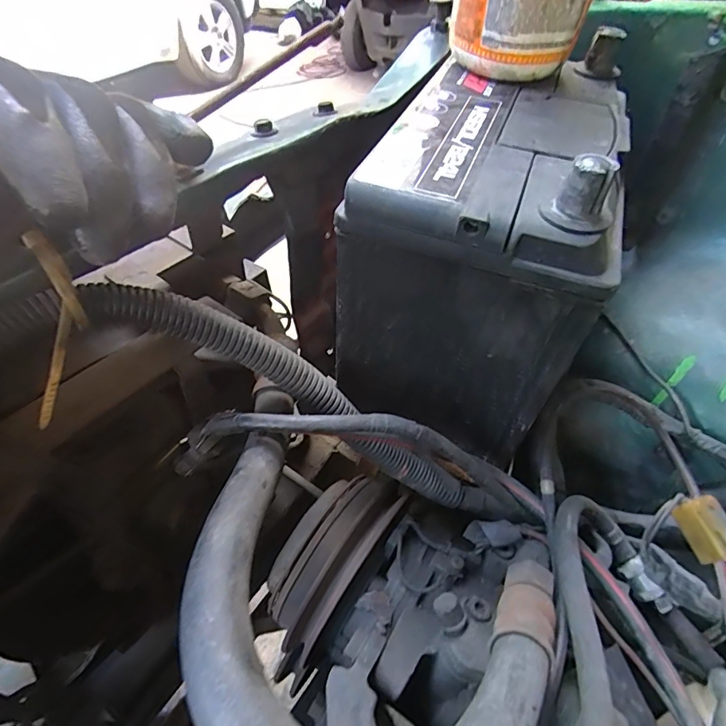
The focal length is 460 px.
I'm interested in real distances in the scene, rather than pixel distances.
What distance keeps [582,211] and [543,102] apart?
0.423 feet

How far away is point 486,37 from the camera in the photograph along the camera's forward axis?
0.272 meters

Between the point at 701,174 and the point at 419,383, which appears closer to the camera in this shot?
the point at 419,383

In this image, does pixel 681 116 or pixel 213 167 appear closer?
pixel 213 167

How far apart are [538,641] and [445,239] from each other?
17.5cm

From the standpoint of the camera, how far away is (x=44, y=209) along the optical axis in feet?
0.443

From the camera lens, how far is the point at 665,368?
336 millimetres

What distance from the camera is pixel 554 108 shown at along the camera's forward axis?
0.267 m

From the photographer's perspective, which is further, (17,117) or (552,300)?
(552,300)

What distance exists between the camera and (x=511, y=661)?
7.05 inches

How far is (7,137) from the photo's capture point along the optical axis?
13.2 cm

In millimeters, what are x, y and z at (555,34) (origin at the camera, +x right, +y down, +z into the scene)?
(105, -179, 263)

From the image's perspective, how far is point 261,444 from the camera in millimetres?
237

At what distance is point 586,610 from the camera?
8.19 inches

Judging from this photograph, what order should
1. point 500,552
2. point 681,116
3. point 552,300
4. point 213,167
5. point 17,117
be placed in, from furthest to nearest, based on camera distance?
1. point 681,116
2. point 500,552
3. point 213,167
4. point 552,300
5. point 17,117

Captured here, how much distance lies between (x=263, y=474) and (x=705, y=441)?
28.8 centimetres

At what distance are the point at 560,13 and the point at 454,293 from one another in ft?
0.582

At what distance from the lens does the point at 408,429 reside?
0.774 ft

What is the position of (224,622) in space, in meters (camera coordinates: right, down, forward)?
(-0.044, 0.083, 0.141)

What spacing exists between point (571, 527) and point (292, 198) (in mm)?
251

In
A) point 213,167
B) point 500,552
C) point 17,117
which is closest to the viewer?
point 17,117

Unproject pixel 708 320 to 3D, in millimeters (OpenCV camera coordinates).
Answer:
(255, -30, 341)

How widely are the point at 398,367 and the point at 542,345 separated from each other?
87 mm
